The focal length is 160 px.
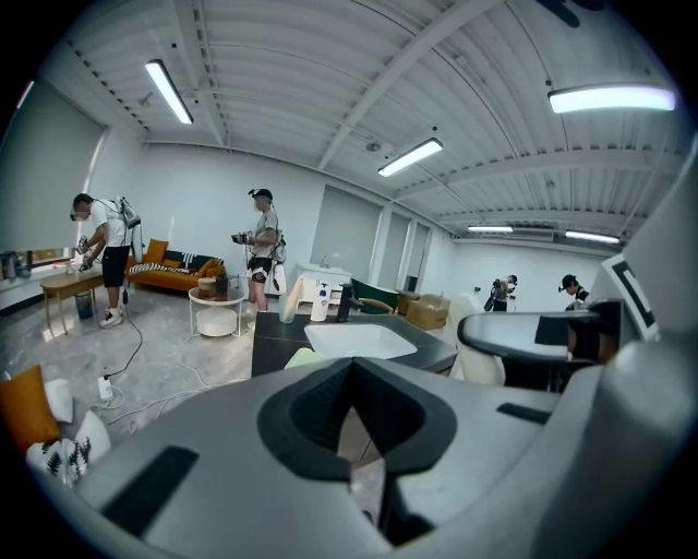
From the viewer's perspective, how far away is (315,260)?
3289 mm

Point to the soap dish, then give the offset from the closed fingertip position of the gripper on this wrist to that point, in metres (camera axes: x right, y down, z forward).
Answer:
(310, 355), offset (-0.116, 0.151, 0.299)

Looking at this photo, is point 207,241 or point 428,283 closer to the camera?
point 207,241

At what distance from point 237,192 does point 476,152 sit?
12.276 ft

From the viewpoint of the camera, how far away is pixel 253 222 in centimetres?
257.4

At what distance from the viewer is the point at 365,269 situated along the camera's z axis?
391.8cm

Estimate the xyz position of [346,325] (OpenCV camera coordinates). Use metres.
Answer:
(-0.021, 0.214, 0.730)

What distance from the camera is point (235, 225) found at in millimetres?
2434

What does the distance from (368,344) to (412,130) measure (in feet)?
7.996

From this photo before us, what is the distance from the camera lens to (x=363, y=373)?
0.092m

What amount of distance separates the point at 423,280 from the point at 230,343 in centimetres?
477.5

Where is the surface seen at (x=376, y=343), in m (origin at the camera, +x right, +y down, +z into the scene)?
(0.126, 0.317, 0.771)

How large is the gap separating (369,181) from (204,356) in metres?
3.871

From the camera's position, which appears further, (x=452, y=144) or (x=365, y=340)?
(x=452, y=144)

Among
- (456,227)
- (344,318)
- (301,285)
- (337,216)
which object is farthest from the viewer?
(456,227)

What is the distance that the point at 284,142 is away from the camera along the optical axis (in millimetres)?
2198

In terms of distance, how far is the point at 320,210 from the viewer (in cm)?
310.6

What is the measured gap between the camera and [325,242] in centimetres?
332.7
